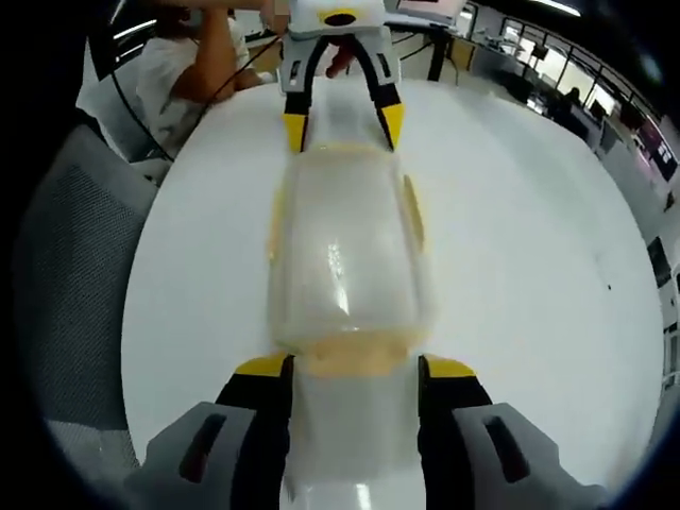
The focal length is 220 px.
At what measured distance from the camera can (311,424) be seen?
0.368 ft

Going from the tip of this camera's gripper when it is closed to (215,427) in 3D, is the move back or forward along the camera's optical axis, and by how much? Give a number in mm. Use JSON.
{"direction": "back", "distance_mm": 80}

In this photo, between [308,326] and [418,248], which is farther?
[418,248]

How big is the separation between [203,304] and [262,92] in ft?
1.268

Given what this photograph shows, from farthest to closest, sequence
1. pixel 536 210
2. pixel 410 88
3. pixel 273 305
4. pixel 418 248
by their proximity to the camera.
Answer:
pixel 410 88 > pixel 536 210 > pixel 418 248 > pixel 273 305

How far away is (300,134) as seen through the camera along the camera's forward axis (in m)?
0.188

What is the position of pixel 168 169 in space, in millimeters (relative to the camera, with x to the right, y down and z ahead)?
(-394, -197, 351)

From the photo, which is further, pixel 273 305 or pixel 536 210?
pixel 536 210

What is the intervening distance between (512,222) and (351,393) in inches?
8.44

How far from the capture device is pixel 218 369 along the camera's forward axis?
125 millimetres

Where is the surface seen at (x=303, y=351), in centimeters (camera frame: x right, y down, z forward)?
(-2.8, 5.8, 13.2)

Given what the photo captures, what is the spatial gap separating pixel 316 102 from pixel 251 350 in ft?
1.090

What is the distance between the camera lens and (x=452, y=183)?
7.93 inches

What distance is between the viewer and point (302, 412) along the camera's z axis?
0.116 metres

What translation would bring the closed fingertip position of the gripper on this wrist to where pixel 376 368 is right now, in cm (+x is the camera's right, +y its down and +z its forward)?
(0.7, 1.3, 0.0)

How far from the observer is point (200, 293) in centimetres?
14.9

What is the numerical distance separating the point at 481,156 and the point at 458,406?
0.281 meters

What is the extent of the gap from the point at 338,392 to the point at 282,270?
9.2 cm

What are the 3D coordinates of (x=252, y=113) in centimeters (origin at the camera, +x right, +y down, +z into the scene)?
(-14.7, -22.5, 27.3)

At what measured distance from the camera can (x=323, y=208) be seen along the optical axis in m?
0.181

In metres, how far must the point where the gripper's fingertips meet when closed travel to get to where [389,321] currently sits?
0.026

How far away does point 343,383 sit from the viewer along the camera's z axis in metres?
0.125

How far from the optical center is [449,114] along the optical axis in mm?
278

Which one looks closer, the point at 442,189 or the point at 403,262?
the point at 403,262

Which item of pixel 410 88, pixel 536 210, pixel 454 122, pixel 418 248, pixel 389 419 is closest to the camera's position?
pixel 389 419

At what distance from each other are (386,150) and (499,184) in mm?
139

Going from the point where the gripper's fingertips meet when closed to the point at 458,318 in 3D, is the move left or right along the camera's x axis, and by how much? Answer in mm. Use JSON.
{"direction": "right", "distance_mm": 68}
